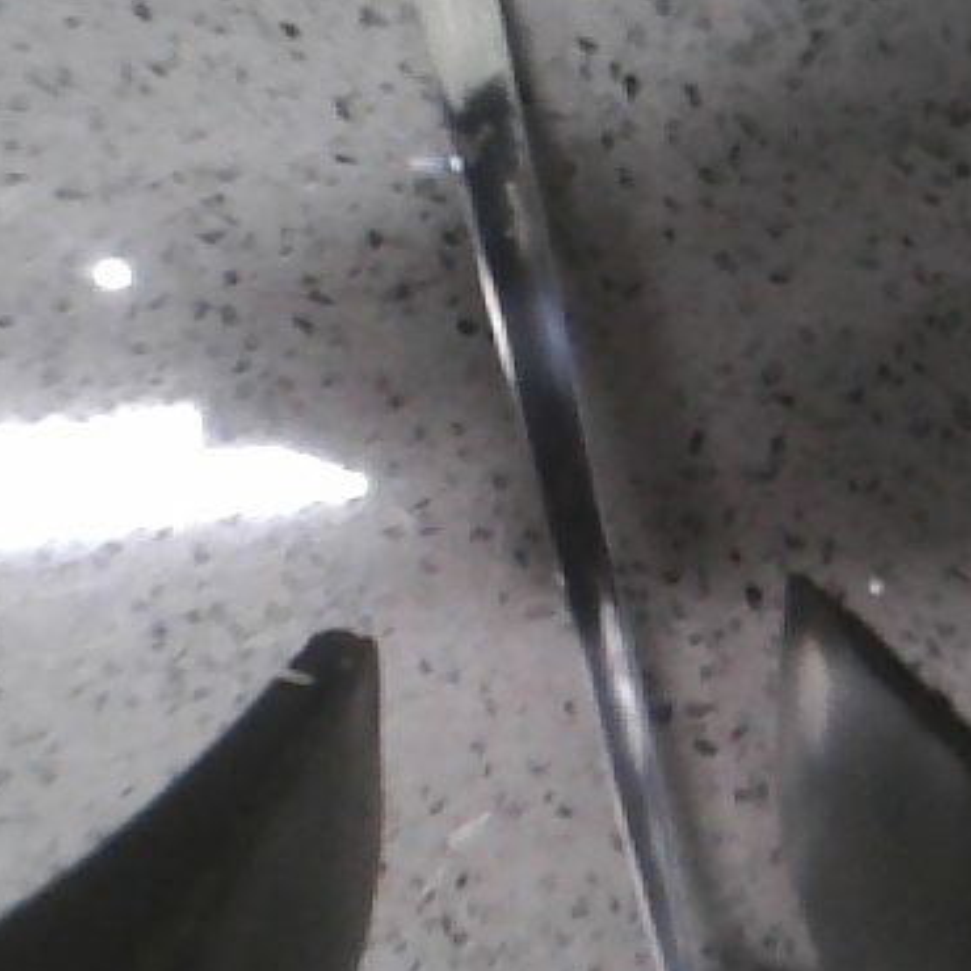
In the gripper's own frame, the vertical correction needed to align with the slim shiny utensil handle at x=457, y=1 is 58 mm up.
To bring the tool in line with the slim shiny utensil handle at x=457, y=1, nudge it left.
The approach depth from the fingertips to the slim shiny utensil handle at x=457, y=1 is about 48 mm.
